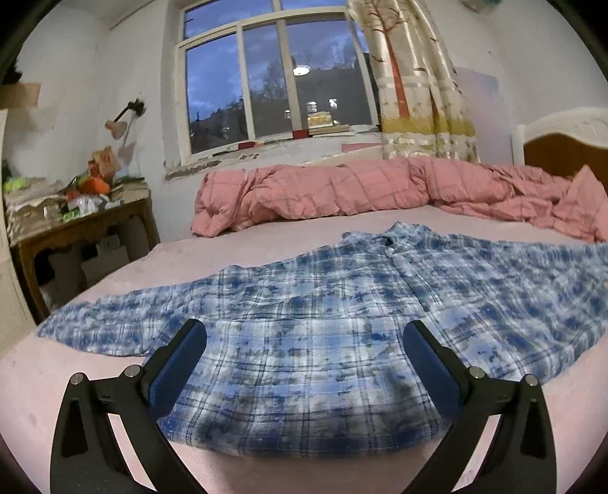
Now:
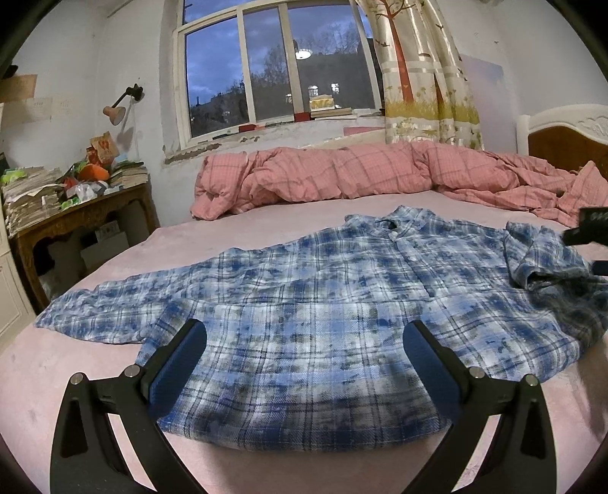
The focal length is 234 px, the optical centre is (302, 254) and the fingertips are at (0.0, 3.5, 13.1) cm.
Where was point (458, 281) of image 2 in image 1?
[452, 295]
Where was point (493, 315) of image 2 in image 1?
[485, 326]
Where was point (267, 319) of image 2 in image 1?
[265, 333]
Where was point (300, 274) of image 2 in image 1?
[299, 290]
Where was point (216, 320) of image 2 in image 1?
[216, 335]
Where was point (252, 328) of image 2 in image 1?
[251, 342]
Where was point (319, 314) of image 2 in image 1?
[315, 329]
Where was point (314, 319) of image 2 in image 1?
[311, 333]
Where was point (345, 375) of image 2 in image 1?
[341, 386]
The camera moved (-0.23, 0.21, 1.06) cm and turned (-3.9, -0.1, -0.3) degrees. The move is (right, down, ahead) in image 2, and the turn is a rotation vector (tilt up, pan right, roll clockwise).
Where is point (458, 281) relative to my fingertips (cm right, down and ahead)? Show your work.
Match in image 1: (452, 295)
Lens distortion: too large to triangulate
Estimated depth ≈ 26.0 cm
Right of the camera ≈ 20.7 cm
Down from the camera ≈ 3.7 cm
From the fingertips = (right, down, depth) − fingertips = (20.7, 3.7, 26.0) − (0.0, 3.5, 13.1) = (20.7, 0.2, 12.9) cm
Would closing now pinch that exact spot? no
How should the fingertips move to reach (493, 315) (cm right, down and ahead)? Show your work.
Match in image 1: (485, 326)
Lens distortion: too large to triangulate
Estimated depth ≈ 15.6 cm
Right of the camera ≈ 17.7 cm
Down from the camera ≈ 5.7 cm
From the fingertips = (right, down, depth) − fingertips = (17.7, 5.7, 15.6) − (0.0, 3.5, 13.1) = (17.7, 2.2, 2.5) cm
Would closing now pinch that exact spot? no
